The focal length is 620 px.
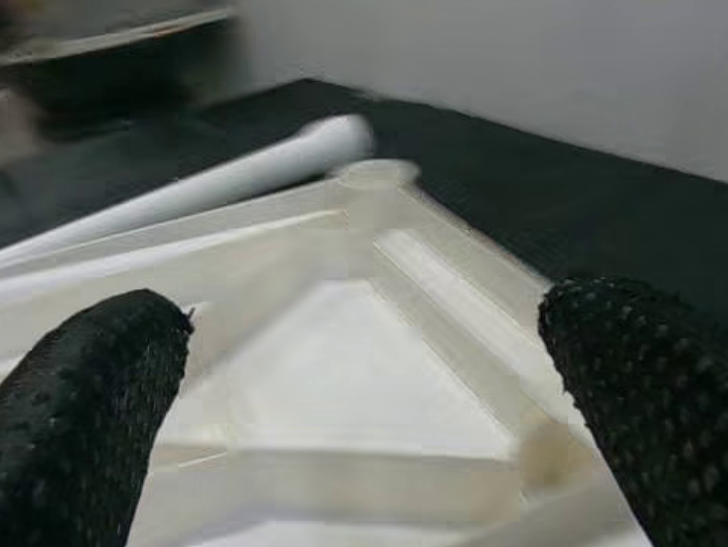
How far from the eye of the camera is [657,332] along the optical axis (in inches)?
3.10

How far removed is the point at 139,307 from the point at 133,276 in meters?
0.264

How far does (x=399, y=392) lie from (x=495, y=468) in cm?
5.7

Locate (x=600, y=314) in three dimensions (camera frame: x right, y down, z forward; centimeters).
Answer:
(3.3, 0.6, 8.9)

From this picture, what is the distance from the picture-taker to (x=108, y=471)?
0.233 ft

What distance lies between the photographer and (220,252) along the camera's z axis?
362 millimetres

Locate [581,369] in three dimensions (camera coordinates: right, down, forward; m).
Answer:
(0.031, 0.014, 0.093)

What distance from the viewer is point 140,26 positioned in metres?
0.851

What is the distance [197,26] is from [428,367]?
75.0 centimetres

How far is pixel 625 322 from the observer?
0.084m

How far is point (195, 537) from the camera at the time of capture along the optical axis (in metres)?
0.217

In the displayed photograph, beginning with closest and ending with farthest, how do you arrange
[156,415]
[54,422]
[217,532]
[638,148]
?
[54,422]
[156,415]
[217,532]
[638,148]

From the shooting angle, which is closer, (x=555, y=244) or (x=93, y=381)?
(x=93, y=381)

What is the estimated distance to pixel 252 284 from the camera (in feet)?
1.178

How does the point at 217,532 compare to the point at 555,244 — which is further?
the point at 555,244

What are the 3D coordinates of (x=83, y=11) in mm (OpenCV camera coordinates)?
(-380, -355, 816)

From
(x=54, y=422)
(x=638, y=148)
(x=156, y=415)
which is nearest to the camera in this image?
(x=54, y=422)

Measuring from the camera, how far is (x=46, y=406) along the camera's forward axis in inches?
2.49

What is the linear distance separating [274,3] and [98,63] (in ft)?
0.844

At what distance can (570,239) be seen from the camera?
40.8 centimetres

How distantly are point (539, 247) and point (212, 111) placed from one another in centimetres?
52.2

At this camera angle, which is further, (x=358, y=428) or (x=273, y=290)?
(x=273, y=290)
